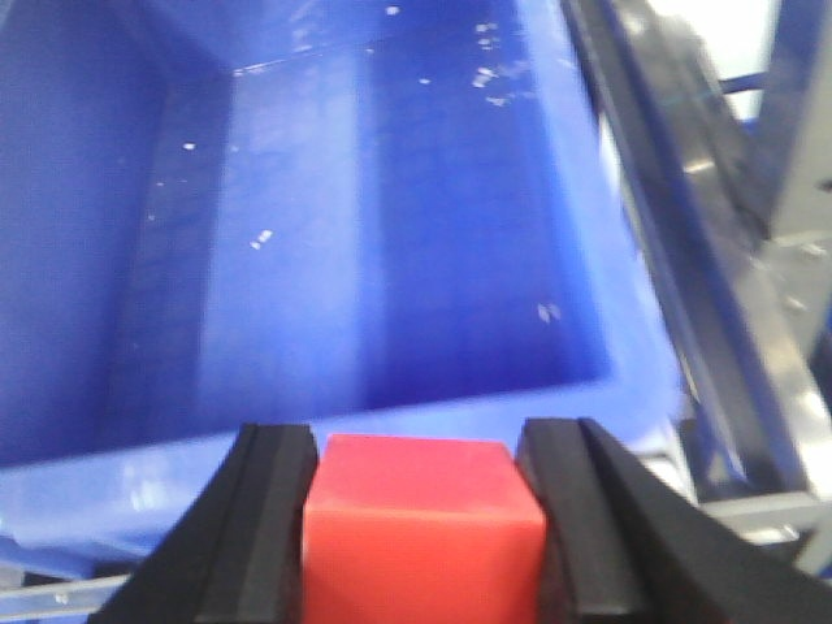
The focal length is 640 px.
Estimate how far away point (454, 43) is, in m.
0.58
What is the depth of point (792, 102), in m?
0.32
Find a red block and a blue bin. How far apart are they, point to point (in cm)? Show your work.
Red block: pixel (425, 529), depth ≈ 8.2 cm
Blue bin: pixel (333, 215), depth ≈ 49.9 cm
Offset in the image plane ≈ 11.0 cm
Depth offset = 49.9 - 8.2 = 41.7 cm
Distance = sqrt(offset in the image plane^2 + depth offset^2) = sqrt(11.0^2 + 41.7^2) = 43.1 cm
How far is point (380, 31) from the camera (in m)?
0.60
